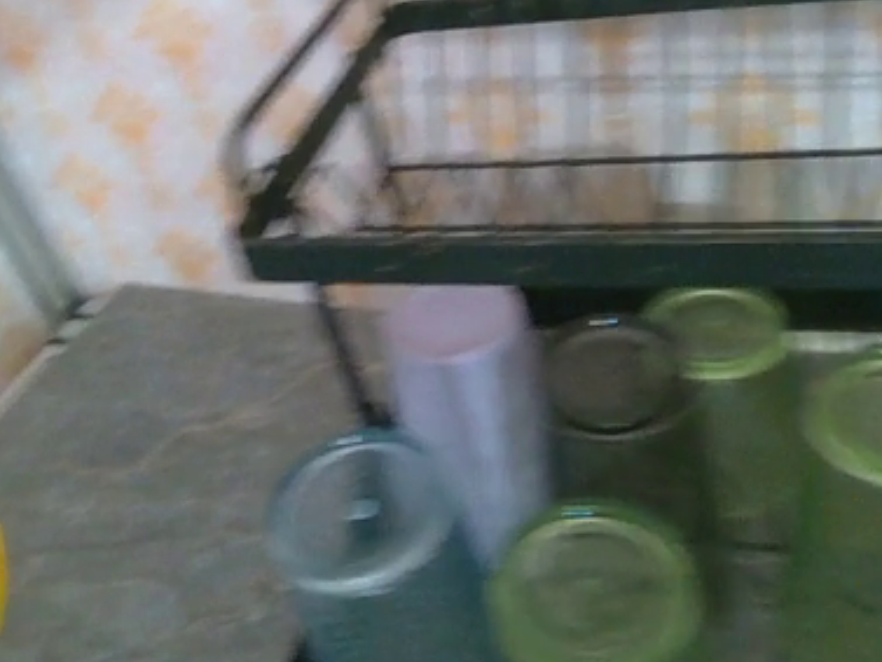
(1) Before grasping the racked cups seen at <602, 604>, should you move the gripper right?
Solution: yes
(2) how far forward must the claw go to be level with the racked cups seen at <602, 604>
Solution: It's 4.9 inches.
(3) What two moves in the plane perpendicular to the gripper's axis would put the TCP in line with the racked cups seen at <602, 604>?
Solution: Move 1.7 inches to the right and 6.2 inches down.
